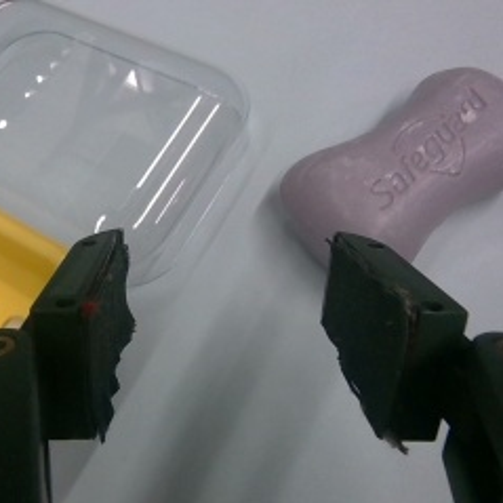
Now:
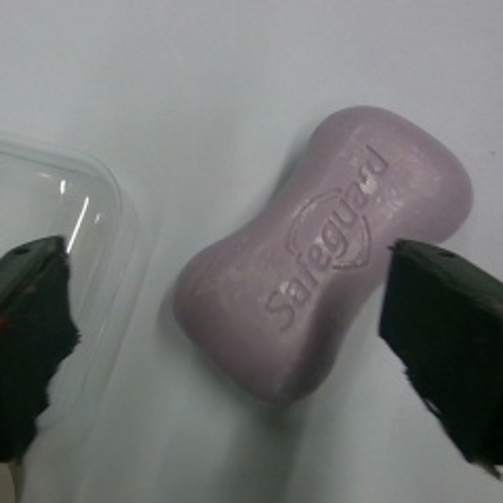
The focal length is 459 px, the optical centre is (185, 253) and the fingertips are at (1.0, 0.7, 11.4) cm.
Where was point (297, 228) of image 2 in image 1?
[404, 137]
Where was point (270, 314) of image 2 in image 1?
[373, 195]
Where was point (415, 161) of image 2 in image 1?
out of view
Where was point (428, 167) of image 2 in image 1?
out of view
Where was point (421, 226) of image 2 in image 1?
out of view
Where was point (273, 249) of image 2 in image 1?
[381, 149]
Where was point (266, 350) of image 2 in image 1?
[365, 221]
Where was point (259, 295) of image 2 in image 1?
[366, 180]
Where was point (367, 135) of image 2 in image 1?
[471, 81]
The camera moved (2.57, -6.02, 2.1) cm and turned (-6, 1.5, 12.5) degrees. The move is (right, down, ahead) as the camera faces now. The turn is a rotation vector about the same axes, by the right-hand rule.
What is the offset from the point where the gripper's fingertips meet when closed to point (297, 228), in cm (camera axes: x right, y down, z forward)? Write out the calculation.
Same point in image 1: (404, 137)
Lens distortion: small
Corrected for the turn = (404, 137) rotated by (6, -1.5, -12.5) degrees = (361, 41)
Shift in y = 41 - 228 = -187 px
Pixels from centre = 41 - 253 = -212 px
Depth = (focal length * move down - pixels from centre * move ahead) / shift = (459 * (-6.02) - (-212) * 2.1) / (-187) = (-2763.18 - (-445.2)) / (-187) = -2317.98 / (-187) = 12.4 cm
Right of the camera = (x - centre x) * depth / focal length = (297 - 185) * 12.4 / 459 = 3.0 cm
Down from the camera = (y - centre y) * depth / focal length = (228 - 253) * 12.4 / 459 = -0.7 cm
Offset = (right, down, depth) - fingertips = (3.0, -0.7, 12.4) - (1.0, 0.7, 11.4) = (2.0, -1.4, 1.0) cm
Between the fingers? maybe
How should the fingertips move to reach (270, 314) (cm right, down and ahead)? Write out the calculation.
Same point in image 1: (373, 195)
Lens distortion: small
Corrected for the turn = (373, 195) rotated by (6, -1.5, -12.5) degrees = (341, 108)
Shift in y = 108 - 314 = -206 px
Pixels from centre = 108 - 253 = -145 px
Depth = (focal length * move down - pixels from centre * move ahead) / shift = (459 * (-6.02) - (-145) * 2.1) / (-206) = (-2763.18 - (-304.5)) / (-206) = -2458.68 / (-206) = 11.9 cm
Right of the camera = (x - centre x) * depth / focal length = (270 - 185) * 11.9 / 459 = 2.2 cm
Down from the camera = (y - centre y) * depth / focal length = (314 - 253) * 11.9 / 459 = 1.6 cm
Offset = (right, down, depth) - fingertips = (2.2, 1.6, 11.9) - (1.0, 0.7, 11.4) = (1.2, 0.9, 0.5) cm
Between the fingers? yes
